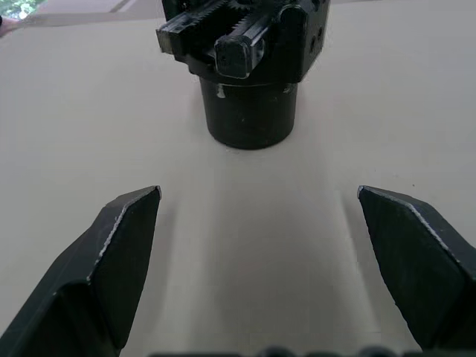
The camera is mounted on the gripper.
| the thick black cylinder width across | 4.3 centimeters |
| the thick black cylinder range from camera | 13.3 centimeters |
